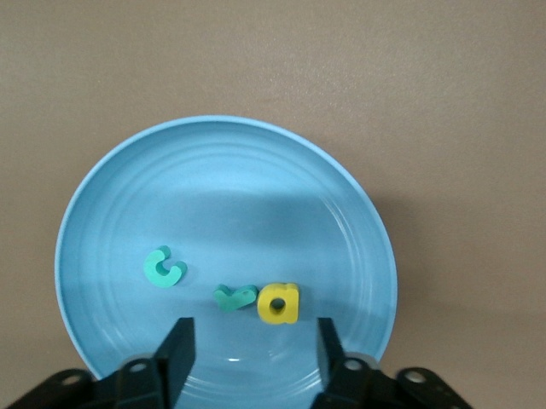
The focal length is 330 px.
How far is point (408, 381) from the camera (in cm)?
10.2
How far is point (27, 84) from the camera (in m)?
0.204
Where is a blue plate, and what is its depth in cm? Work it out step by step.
Pixel: (222, 187)
Edge pixels: (55, 262), (394, 262)
Size in the image = 394 - 55 = 339 px
True size ≈ 19.8 cm
Distance = focal length × true size / size in the image = 330 × 19.8 / 339 = 19.3 cm
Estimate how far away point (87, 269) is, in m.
0.206
